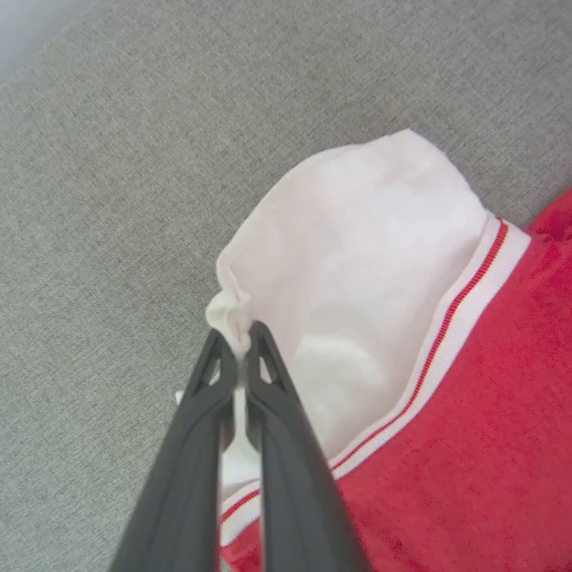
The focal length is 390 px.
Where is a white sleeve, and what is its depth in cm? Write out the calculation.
Pixel: (368, 263)
Edge pixels: (277, 184), (420, 344)
Apparent span = sqrt((420 - 277)^2 + (344 - 184)^2) = 215 px
True span: about 8.5 cm
Distance from the camera = focal length * true span / apparent span = 390 * 8.5 / 215 = 15.4 cm
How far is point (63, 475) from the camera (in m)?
0.175
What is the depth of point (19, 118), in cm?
19.6
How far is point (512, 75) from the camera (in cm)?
16.6
